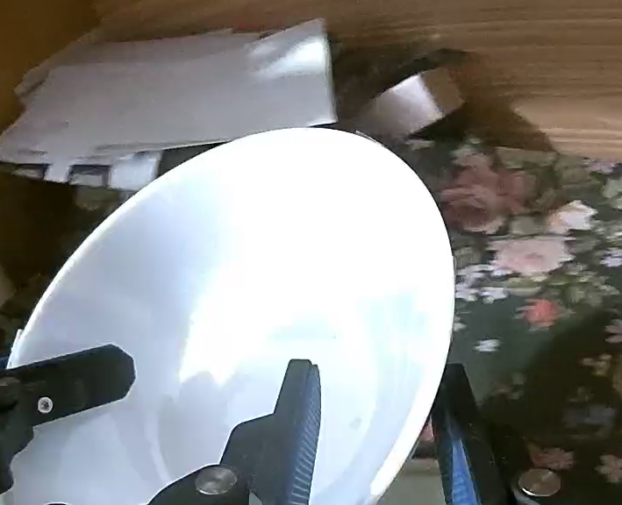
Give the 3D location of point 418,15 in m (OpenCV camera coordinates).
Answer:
(0.075, -0.174, 0.365)

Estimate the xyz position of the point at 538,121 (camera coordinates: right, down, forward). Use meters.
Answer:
(0.170, -0.100, 0.377)

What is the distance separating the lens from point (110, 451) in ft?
0.54

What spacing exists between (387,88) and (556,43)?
0.413 ft

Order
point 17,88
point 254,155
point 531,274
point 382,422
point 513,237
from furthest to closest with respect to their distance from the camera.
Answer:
point 17,88 → point 513,237 → point 531,274 → point 254,155 → point 382,422

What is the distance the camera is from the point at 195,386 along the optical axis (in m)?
0.18

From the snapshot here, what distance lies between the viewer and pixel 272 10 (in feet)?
1.36

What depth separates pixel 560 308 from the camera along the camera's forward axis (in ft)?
0.94

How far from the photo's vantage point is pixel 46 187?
1.521 feet

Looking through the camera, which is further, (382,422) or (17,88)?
(17,88)

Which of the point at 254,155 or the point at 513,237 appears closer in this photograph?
the point at 254,155

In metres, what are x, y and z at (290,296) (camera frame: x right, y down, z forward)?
(-0.007, 0.014, 0.176)

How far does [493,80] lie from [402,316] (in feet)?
0.97

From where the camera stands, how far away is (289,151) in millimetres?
169

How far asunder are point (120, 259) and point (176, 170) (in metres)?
0.04

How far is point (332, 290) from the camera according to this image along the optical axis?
165mm

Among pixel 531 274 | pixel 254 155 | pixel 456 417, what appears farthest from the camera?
pixel 531 274

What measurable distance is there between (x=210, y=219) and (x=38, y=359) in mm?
79

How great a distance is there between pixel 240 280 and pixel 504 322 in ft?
0.56

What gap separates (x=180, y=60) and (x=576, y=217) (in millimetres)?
314

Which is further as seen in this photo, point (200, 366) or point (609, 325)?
point (609, 325)

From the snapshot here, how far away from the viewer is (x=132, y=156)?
31.9cm

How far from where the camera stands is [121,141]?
0.32 m
